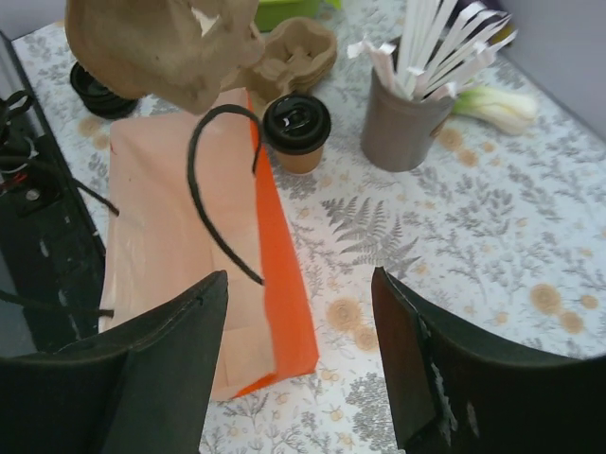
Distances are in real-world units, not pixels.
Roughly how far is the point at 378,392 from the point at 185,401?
16.03 inches

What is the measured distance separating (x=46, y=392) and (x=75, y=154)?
645 millimetres

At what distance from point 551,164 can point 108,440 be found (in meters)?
0.645

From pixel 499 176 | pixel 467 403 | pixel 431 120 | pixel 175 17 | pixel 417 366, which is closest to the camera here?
pixel 467 403

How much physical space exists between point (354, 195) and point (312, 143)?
113 mm

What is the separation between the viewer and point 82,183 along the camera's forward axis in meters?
0.566

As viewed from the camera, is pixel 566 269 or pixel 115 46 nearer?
pixel 115 46

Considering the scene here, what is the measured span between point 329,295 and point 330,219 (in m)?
0.108

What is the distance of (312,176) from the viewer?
556mm

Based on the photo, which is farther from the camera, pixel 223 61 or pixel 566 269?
pixel 566 269

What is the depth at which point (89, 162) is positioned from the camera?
57.9cm

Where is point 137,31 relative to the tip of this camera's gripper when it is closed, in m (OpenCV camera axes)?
(-0.081, -0.118, 0.033)

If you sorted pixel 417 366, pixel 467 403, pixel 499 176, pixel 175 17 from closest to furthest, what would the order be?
pixel 467 403
pixel 417 366
pixel 175 17
pixel 499 176

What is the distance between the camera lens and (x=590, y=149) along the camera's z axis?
0.555 meters

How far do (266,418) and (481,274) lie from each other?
0.334 m

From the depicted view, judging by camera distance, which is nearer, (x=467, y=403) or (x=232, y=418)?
(x=467, y=403)

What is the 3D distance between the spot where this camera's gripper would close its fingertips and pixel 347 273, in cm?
36.3

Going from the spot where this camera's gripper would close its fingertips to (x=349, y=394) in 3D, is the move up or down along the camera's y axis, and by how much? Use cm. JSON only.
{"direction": "down", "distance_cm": 18.2}

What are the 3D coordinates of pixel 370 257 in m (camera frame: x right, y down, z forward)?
(0.092, 0.036, 0.511)

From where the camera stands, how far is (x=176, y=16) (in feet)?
0.584

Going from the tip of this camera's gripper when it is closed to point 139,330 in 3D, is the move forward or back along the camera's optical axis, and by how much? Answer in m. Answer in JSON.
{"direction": "back", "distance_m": 0.063}

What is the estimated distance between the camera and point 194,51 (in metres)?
0.183

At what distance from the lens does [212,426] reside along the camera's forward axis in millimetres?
448

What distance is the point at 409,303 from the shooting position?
0.107 metres

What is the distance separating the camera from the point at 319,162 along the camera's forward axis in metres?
0.551

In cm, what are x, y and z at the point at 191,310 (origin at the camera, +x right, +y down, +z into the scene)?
(-3.1, 2.2, 10.2)

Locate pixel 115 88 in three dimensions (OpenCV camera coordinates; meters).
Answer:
(-0.105, -0.080, 0.206)
